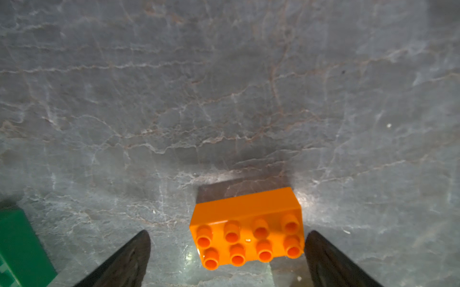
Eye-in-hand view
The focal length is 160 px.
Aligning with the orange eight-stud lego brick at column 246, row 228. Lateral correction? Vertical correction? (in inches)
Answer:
0.4 inches to the right and 0.4 inches up
